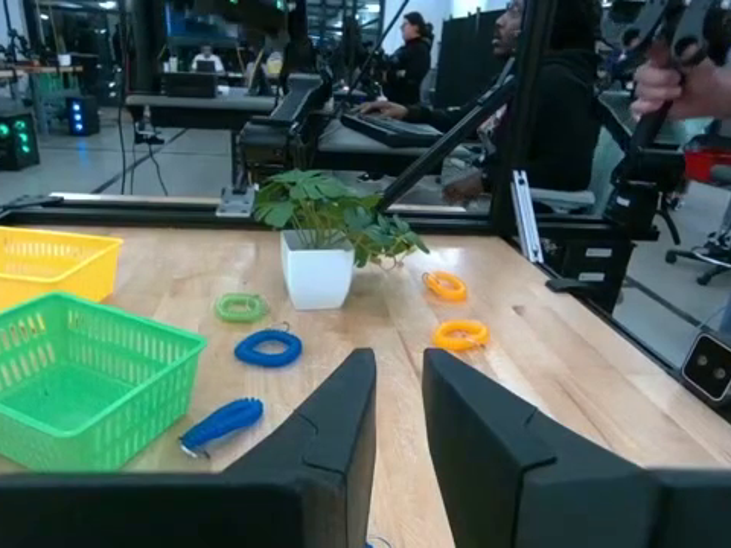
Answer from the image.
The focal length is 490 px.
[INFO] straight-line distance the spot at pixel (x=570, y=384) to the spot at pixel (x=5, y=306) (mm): 485
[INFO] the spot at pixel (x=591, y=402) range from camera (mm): 396
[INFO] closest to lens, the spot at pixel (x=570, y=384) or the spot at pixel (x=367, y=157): spot at pixel (x=570, y=384)
